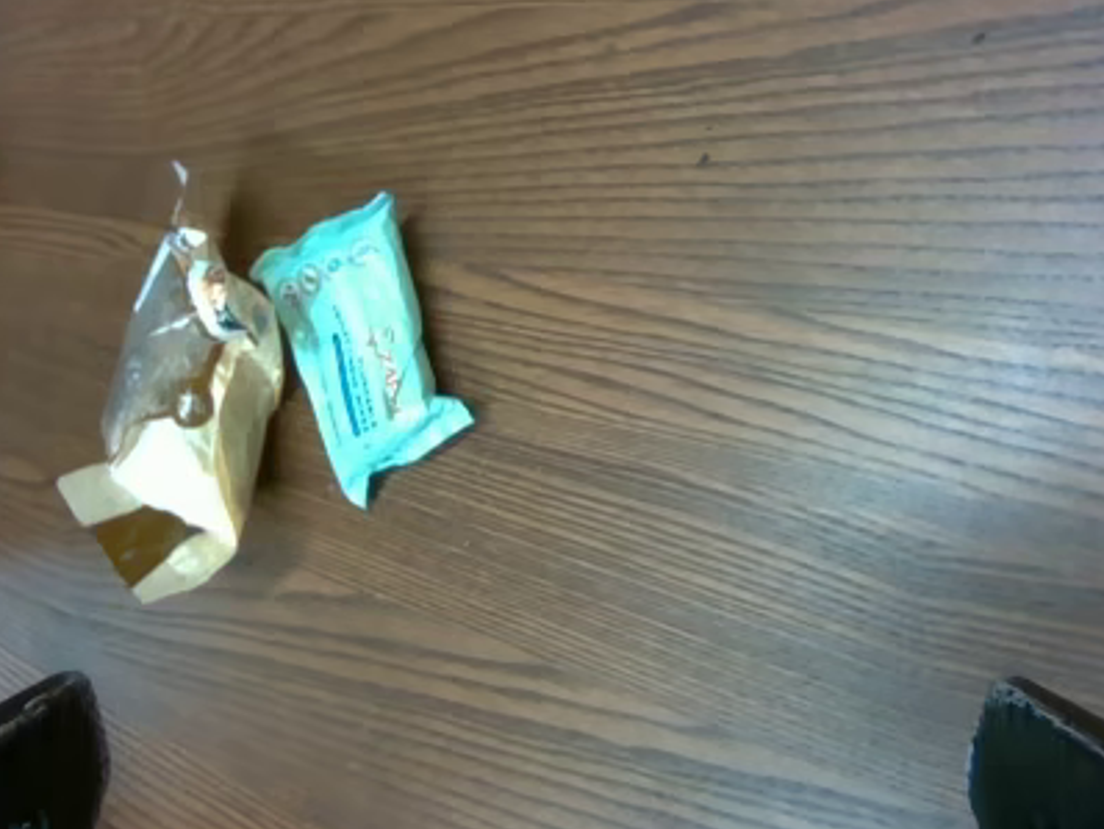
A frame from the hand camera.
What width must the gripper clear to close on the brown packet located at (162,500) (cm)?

7.3 cm.

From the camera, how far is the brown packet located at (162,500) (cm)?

41.9 cm.

